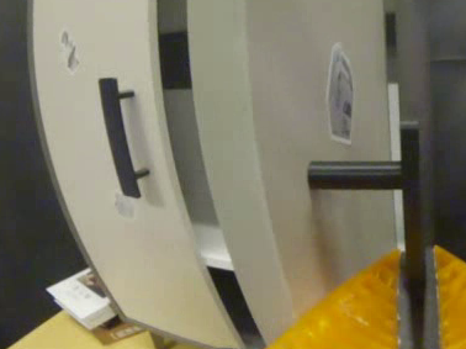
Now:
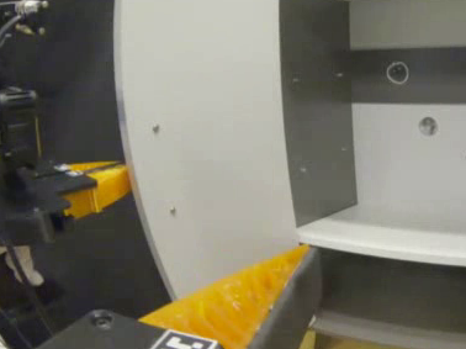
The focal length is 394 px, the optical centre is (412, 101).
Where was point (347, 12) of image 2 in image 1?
out of view
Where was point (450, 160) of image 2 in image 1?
hidden
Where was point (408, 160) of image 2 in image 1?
hidden
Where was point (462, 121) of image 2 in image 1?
hidden
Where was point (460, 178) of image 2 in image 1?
hidden
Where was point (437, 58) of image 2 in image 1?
hidden
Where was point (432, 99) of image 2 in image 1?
hidden
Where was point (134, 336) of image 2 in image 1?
on the gripper
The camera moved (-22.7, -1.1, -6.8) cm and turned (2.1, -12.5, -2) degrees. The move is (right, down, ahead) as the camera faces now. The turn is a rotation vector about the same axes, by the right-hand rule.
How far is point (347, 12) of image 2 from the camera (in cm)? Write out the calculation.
Same point in image 1: out of view, so can't triangulate
Depth ~ 80.9 cm
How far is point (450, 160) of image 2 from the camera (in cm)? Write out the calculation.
Same point in image 1: hidden, so can't triangulate
Depth ~ 83.3 cm
